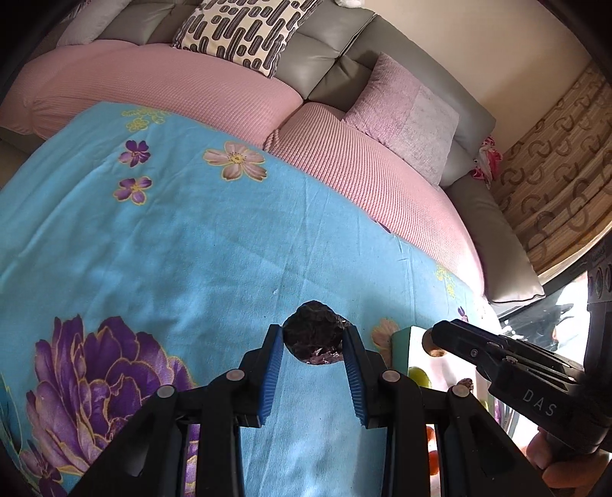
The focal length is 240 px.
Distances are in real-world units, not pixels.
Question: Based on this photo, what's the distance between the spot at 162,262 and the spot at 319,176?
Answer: 0.307m

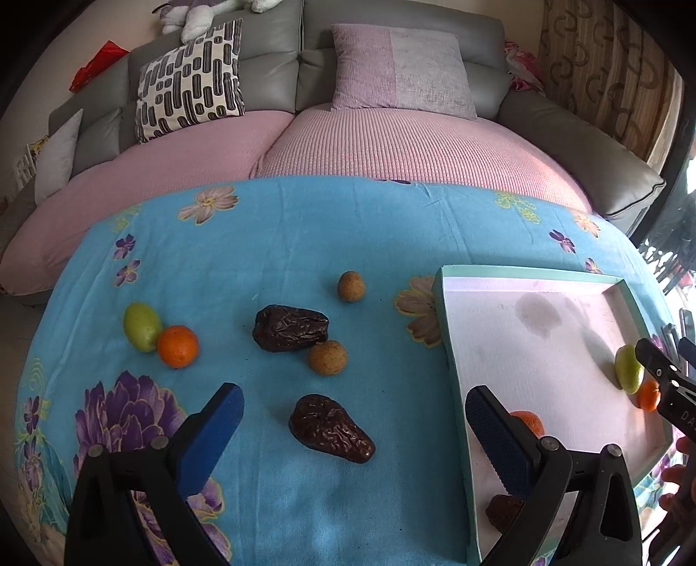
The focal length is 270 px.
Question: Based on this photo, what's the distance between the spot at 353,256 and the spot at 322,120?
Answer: 0.451m

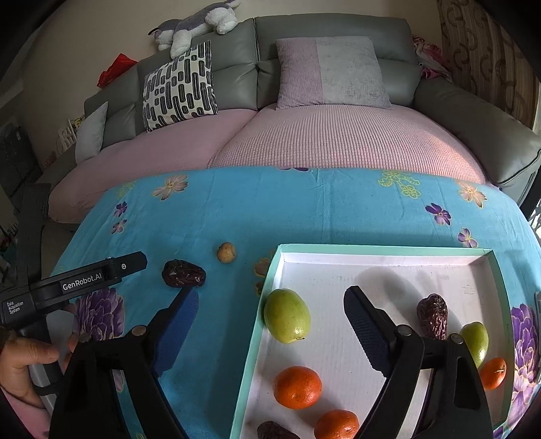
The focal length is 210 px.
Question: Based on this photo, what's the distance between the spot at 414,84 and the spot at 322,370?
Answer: 1.028m

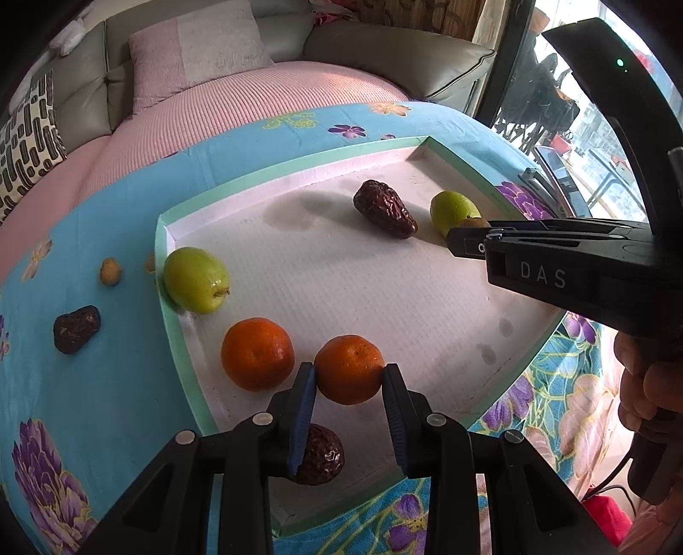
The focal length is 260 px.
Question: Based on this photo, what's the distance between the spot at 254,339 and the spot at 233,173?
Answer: 0.200m

